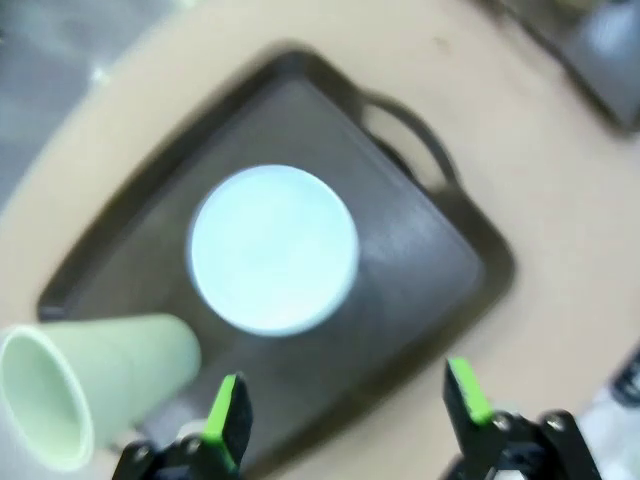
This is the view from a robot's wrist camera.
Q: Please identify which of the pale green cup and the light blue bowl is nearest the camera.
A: The pale green cup, it seems.
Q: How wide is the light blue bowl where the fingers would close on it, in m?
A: I'd say 0.118 meters.
